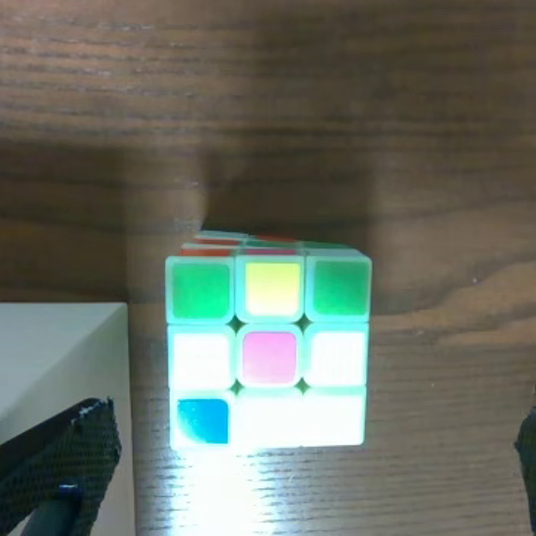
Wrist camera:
the multicoloured cube located at x=265, y=292 forward separation from the gripper tips along the gripper's pointing direction (cm) ... 4.4
hand lateral shift for the multicoloured cube located at x=265, y=292 (cm; use signs: + is left) ... +1.3
EE-frame vertical error the multicoloured cube located at x=265, y=292 (cm; count up as positive) ... +1.0
